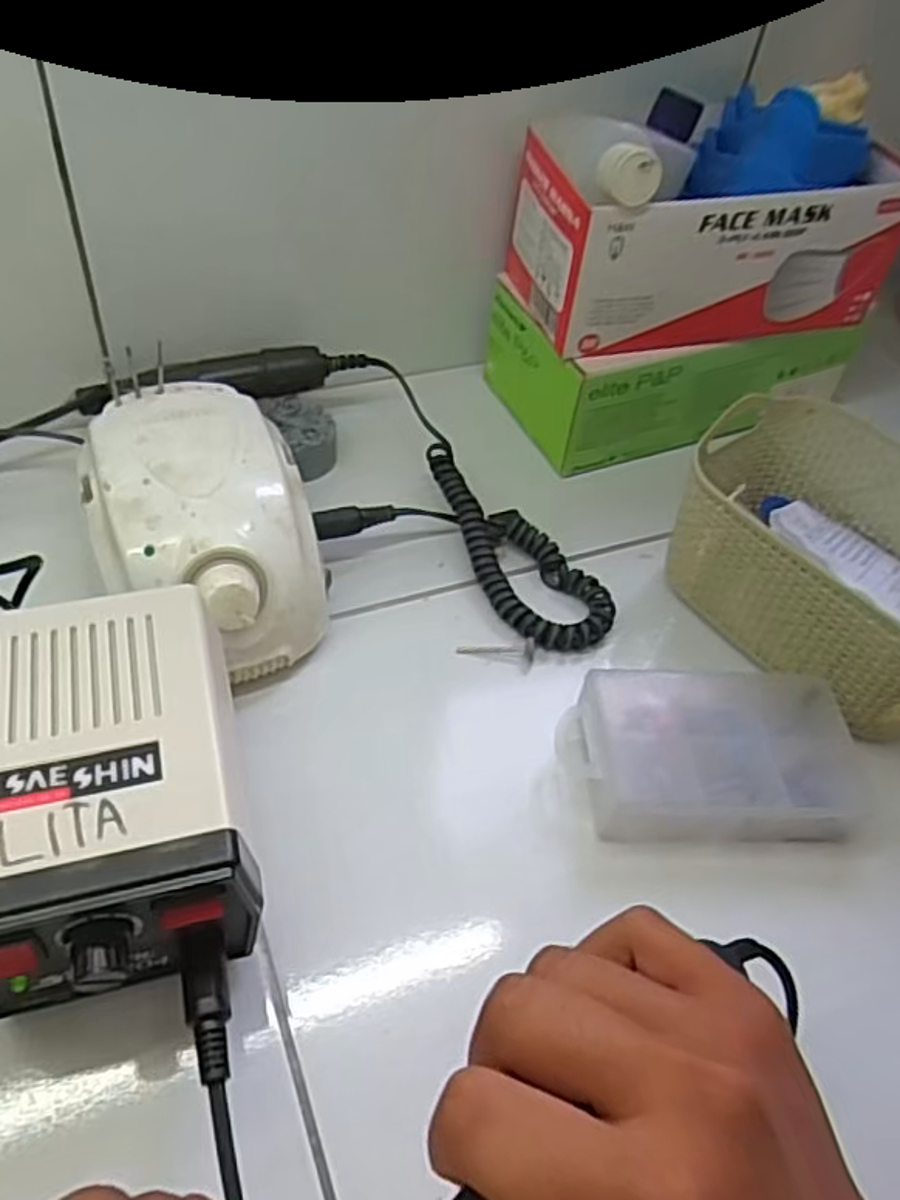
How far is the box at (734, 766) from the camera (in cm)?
39.1
